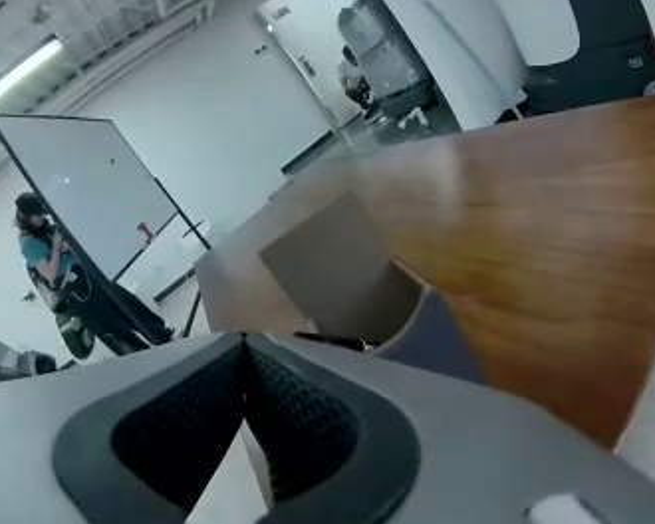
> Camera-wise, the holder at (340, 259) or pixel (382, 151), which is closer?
The closer one is the holder at (340, 259).
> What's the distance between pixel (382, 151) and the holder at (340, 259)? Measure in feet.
That's roughly 2.1 ft.
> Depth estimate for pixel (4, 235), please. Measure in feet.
It's 7.5 ft away.
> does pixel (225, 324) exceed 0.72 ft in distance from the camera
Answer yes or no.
yes
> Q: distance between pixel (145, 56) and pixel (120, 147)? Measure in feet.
That's roughly 6.1 ft.
